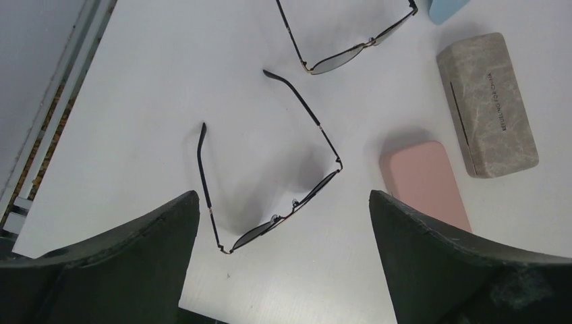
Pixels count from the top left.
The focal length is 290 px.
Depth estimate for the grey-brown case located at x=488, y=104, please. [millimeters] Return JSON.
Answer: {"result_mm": 321}
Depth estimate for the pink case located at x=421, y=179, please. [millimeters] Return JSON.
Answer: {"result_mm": 316}
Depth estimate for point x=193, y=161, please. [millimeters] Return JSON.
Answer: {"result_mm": 330}
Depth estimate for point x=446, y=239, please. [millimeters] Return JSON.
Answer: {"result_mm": 84}
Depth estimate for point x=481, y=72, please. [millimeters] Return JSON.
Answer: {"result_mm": 323}
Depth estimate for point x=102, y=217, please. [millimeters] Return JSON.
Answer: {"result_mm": 320}
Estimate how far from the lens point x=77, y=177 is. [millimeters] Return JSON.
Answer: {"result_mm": 321}
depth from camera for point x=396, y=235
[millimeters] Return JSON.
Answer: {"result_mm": 114}
